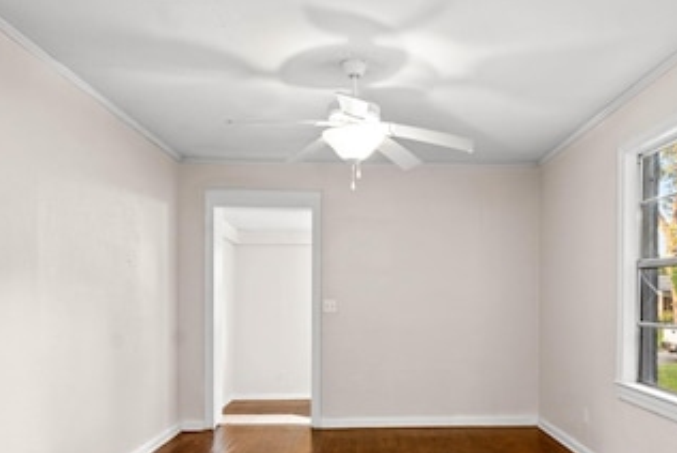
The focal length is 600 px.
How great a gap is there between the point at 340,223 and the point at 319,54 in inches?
102

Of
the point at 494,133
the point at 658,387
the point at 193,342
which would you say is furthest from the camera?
the point at 193,342

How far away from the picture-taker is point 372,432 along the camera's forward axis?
5.42 m

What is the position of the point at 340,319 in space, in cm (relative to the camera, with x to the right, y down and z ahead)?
(4, 92, 579)

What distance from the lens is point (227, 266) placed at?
26.0 feet

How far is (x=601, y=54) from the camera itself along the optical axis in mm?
3314

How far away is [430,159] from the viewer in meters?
5.76

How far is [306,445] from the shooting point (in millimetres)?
5024

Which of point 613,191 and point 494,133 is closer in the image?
point 613,191

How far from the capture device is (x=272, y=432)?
5.59 metres

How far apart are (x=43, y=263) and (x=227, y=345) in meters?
4.60

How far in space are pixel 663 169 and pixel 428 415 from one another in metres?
3.14

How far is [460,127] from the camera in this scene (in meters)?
4.71

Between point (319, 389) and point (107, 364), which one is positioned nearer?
point (107, 364)

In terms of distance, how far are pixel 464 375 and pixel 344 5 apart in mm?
3867

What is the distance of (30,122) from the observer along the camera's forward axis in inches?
134

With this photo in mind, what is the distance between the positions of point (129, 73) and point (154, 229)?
1.71 metres

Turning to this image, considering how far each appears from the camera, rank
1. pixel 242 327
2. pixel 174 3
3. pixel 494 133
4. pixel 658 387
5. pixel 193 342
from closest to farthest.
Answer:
pixel 174 3 < pixel 658 387 < pixel 494 133 < pixel 193 342 < pixel 242 327

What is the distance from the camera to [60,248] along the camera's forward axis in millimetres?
3637

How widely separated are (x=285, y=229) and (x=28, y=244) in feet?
17.0

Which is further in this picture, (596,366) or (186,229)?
(186,229)

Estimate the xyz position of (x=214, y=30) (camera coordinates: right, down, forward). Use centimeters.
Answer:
(-59, -93, 322)

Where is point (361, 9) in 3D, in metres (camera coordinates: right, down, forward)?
(0.13, -0.97, 2.93)
